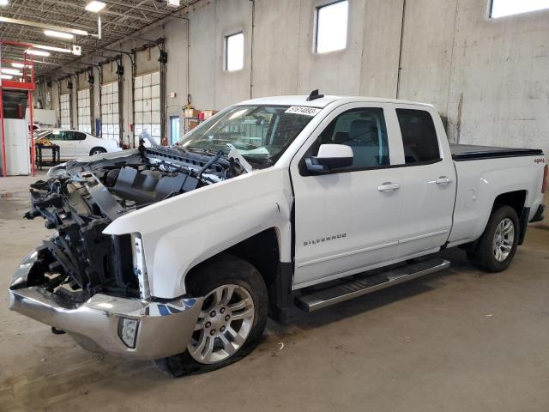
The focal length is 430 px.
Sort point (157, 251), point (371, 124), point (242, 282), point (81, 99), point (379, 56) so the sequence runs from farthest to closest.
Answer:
point (81, 99)
point (379, 56)
point (371, 124)
point (242, 282)
point (157, 251)

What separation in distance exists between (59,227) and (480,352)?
297cm

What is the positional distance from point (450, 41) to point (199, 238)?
8593mm

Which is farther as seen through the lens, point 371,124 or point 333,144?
point 371,124

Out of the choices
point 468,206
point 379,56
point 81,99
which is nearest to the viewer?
point 468,206

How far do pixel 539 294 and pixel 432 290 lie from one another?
1.04 meters

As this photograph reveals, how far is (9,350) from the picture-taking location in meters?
2.96

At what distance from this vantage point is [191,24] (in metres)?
17.6

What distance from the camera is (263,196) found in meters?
2.69

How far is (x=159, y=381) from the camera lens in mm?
2641

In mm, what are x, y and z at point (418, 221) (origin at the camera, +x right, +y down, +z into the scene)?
(1239, 137, 3717)

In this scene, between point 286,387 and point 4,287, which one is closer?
point 286,387

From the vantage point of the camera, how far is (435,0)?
9203 mm

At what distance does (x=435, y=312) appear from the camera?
3812 mm

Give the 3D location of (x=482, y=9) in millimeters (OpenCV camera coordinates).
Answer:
(4069, -3851, 8430)

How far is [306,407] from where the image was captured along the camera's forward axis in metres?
2.42

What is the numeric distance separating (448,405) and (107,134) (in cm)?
2736

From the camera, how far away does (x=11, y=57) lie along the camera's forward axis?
3164 cm

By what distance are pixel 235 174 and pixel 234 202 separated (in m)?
0.30

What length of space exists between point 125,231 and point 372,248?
6.41 feet

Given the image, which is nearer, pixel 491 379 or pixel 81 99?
pixel 491 379

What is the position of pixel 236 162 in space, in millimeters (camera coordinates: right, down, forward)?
(-251, -285, 2834)

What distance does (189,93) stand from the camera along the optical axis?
1805 centimetres
